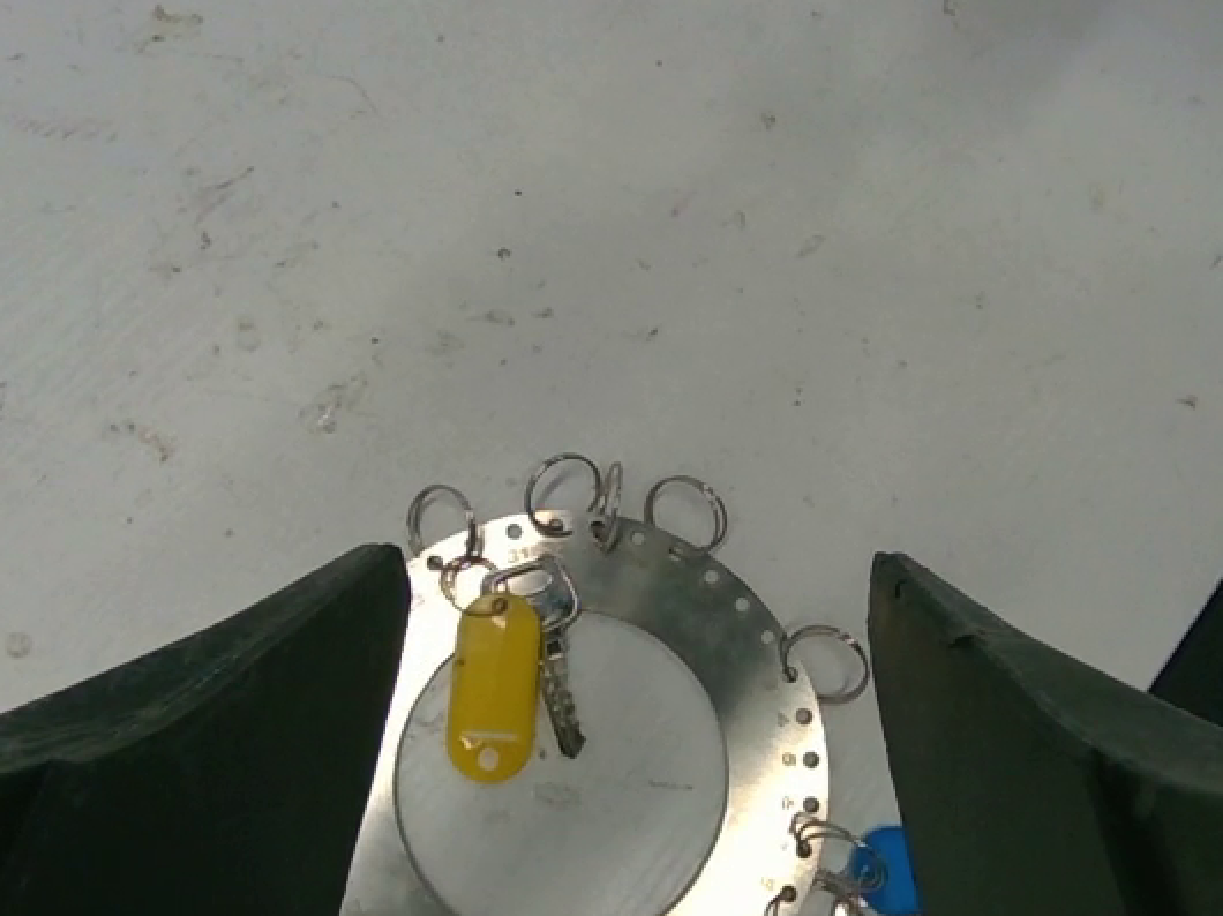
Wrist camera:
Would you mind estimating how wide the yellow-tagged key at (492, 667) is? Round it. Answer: 2 centimeters
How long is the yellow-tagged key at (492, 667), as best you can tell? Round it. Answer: 5 centimeters
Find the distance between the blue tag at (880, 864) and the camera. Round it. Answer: 26 centimeters
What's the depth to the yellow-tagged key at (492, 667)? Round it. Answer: 26 centimeters
